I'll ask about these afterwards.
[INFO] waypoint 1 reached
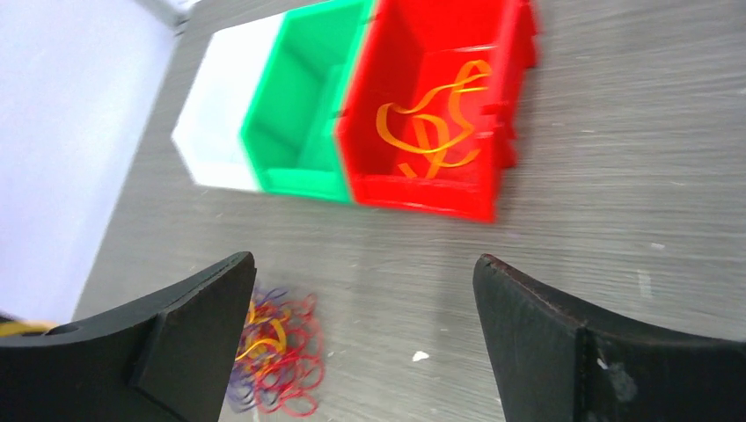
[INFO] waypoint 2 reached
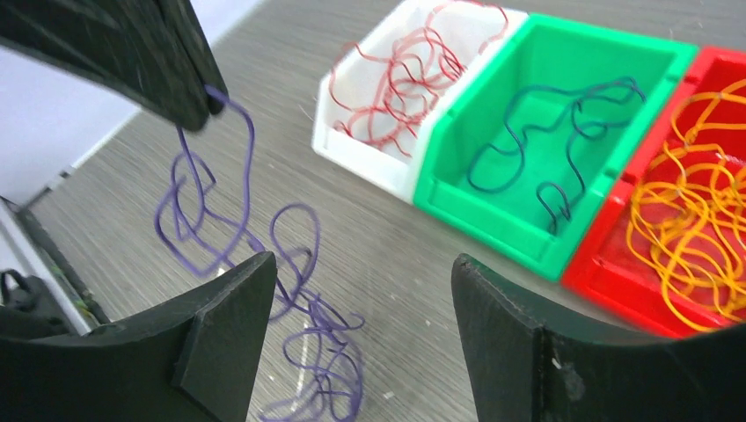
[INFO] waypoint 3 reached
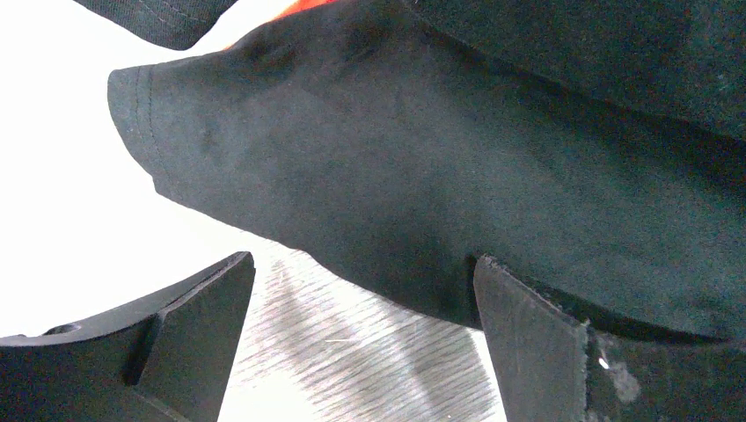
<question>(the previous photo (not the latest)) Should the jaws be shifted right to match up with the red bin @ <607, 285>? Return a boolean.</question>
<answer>True</answer>
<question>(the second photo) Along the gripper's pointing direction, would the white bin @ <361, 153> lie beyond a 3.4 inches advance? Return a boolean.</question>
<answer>True</answer>
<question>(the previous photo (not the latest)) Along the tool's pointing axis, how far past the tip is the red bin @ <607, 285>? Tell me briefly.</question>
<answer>Around 1.2 inches to go.</answer>
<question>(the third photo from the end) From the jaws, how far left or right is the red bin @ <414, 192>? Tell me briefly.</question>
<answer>Should be 1.5 inches right.</answer>
